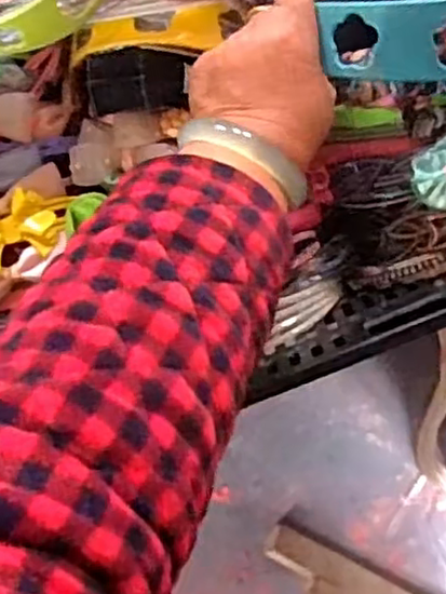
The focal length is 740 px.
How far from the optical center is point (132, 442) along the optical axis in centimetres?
25.8

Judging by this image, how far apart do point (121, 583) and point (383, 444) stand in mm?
451

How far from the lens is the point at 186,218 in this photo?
1.051 ft

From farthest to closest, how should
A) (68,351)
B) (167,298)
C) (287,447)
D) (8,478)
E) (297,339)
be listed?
(287,447) → (297,339) → (167,298) → (68,351) → (8,478)

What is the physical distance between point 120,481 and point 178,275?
0.287 ft

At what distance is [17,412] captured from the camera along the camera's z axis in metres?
0.245

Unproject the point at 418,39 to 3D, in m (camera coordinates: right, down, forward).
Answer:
(0.098, -0.129, 0.366)

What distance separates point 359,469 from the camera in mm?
666

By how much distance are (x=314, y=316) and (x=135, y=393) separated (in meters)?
0.230

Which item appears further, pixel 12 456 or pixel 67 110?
pixel 67 110

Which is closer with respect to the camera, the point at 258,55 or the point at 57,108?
the point at 258,55

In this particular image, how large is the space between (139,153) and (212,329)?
0.186m

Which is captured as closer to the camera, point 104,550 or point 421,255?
point 104,550

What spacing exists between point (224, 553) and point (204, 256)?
467 millimetres

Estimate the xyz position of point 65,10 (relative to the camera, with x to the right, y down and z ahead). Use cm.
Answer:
(-8.3, -15.1, 38.0)

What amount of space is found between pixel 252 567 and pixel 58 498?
0.514 meters

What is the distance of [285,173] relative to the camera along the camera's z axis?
381 millimetres

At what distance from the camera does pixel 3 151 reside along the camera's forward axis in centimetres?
46.2

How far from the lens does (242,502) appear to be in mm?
679

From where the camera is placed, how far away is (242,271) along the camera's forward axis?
325mm

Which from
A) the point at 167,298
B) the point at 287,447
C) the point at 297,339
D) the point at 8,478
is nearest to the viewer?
the point at 8,478

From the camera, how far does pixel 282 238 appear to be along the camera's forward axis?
0.353 m

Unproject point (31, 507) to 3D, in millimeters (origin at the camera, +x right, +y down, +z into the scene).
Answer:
(-57, 62, 225)
